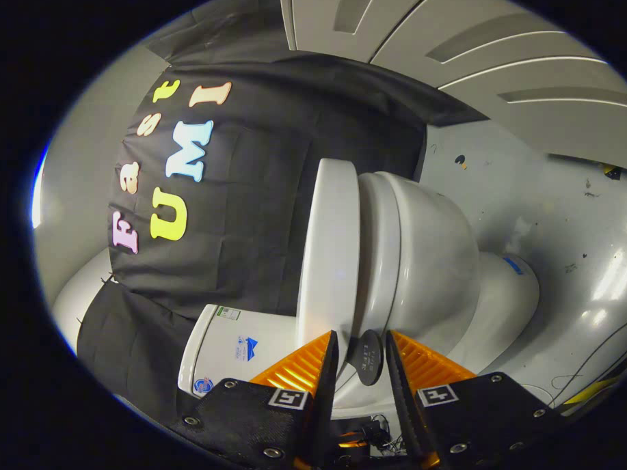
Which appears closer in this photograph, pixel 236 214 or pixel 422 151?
pixel 422 151

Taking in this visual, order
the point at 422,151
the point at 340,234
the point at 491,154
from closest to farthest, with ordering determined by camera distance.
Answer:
the point at 340,234 → the point at 491,154 → the point at 422,151

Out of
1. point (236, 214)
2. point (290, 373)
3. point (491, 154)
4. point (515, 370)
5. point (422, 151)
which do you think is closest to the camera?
point (290, 373)

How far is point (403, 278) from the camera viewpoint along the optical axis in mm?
137

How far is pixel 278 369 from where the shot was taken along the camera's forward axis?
3.69 inches

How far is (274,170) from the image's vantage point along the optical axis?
0.97m

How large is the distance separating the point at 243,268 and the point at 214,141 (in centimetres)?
74.6

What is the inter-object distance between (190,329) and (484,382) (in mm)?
1378

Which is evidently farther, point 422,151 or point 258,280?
point 258,280

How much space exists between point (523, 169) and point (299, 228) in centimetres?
89.1

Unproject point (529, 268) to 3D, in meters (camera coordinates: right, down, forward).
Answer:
(0.384, 0.069, 0.260)

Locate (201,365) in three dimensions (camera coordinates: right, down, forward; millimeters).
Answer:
(-233, 270, 315)

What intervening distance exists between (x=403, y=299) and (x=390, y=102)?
40.89 inches

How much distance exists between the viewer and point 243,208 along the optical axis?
102.9 cm

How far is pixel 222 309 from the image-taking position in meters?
0.48

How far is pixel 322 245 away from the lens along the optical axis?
144mm

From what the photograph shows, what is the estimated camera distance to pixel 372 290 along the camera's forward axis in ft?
0.45

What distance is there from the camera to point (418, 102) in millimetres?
730

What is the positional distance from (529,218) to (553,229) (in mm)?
70

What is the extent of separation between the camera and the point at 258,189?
1.00 metres

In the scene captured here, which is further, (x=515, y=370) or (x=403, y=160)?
(x=403, y=160)

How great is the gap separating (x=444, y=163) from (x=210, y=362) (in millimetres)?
925

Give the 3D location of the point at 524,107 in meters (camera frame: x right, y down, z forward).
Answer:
(0.257, -0.204, 0.143)
